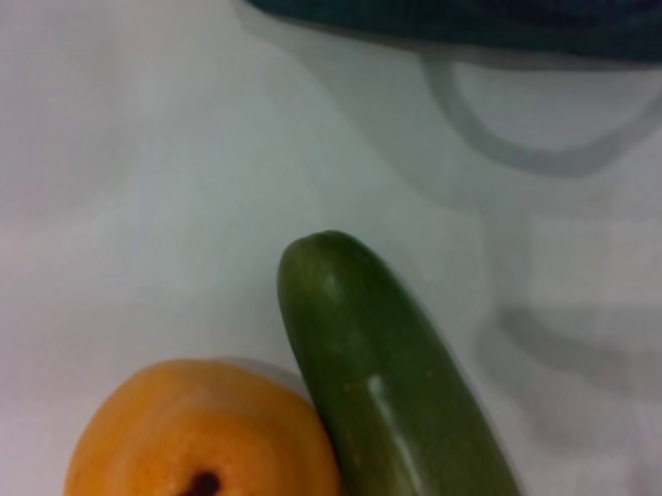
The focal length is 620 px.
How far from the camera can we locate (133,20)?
543 mm
